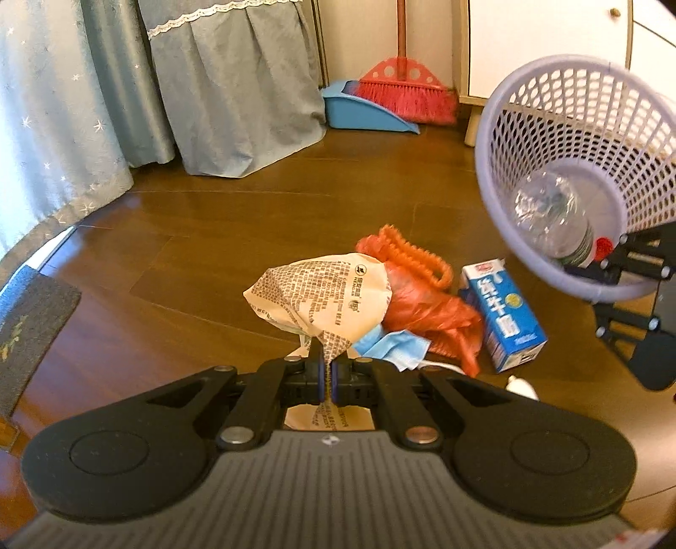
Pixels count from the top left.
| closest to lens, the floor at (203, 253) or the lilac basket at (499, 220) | lilac basket |
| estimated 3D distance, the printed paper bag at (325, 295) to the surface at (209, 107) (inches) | 23 |
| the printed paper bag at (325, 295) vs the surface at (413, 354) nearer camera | printed paper bag at (325, 295) |
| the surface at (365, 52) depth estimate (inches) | 30 |
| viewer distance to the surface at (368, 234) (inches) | 18 |
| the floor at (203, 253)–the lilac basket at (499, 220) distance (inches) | 16 |
